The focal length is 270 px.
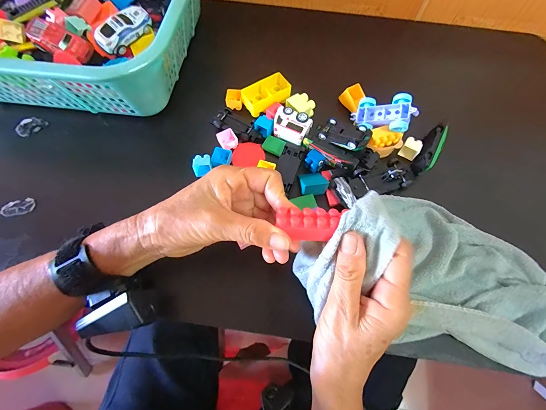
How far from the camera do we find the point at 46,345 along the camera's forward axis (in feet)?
2.60

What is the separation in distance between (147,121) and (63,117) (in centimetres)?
10.2

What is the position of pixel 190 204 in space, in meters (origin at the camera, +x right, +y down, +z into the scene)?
(-0.065, 0.000, 0.214)

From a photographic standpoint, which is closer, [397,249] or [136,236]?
[397,249]

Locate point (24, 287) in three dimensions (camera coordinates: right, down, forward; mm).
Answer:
(-205, 68, 225)

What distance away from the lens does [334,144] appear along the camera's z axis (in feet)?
1.05

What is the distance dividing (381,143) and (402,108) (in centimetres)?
4.4

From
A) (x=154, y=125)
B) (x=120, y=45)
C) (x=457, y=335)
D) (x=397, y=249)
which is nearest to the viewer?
(x=397, y=249)

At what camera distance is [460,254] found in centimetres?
29.0

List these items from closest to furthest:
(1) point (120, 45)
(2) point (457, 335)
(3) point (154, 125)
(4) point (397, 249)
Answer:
(4) point (397, 249)
(2) point (457, 335)
(1) point (120, 45)
(3) point (154, 125)

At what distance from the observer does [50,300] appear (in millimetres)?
229

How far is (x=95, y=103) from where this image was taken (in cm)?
33.4

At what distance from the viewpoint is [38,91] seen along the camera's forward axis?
1.060 feet

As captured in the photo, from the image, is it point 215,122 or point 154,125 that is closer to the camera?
point 215,122

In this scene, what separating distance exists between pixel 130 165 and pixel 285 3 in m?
0.37

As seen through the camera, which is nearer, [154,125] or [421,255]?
[421,255]

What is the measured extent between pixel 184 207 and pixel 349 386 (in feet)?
0.59

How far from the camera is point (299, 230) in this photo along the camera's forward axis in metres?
0.21

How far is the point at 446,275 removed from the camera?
0.921 feet

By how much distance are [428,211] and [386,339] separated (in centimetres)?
17.9

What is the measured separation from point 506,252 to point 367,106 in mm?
222

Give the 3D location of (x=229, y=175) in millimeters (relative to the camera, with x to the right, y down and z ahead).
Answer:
(-35, -23, 220)

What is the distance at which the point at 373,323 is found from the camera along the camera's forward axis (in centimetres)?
18.9
